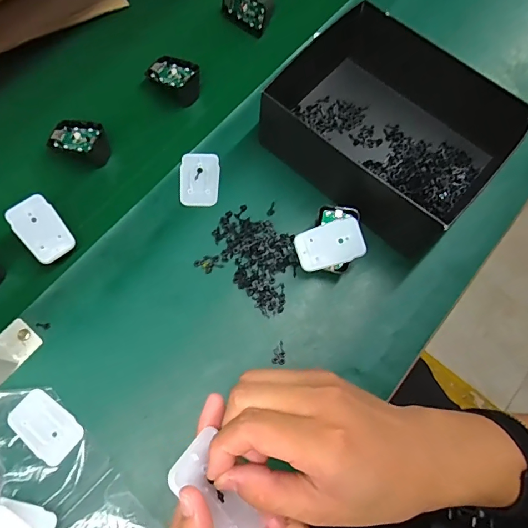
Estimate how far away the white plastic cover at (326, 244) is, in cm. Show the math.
Edges: (297, 256), (363, 235)
Real span ≈ 7.2 cm
Span in pixels = √((363 - 297)² + (256 - 235)²) = 69 px
Focal length ≈ 420 px
Depth = focal length × real span / span in pixels = 420 × 7.2 / 69 = 43.8 cm
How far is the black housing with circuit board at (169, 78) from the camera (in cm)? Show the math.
Edges: (151, 63), (197, 99)
Real span ≈ 7.4 cm
Span in pixels = √((197 - 151)² + (99 - 63)²) = 58 px
Depth = focal length × real span / span in pixels = 420 × 7.4 / 58 = 53.6 cm
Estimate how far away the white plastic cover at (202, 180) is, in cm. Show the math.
Edges: (199, 153), (199, 207)
Real span ≈ 6.3 cm
Span in pixels = 207 - 153 = 54 px
Depth = focal length × real span / span in pixels = 420 × 6.3 / 54 = 49.0 cm
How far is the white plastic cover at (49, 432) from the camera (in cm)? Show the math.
Edges: (19, 401), (71, 451)
Real span ≈ 6.9 cm
Span in pixels = √((71 - 19)² + (451 - 401)²) = 72 px
Depth = focal length × real span / span in pixels = 420 × 6.9 / 72 = 40.2 cm
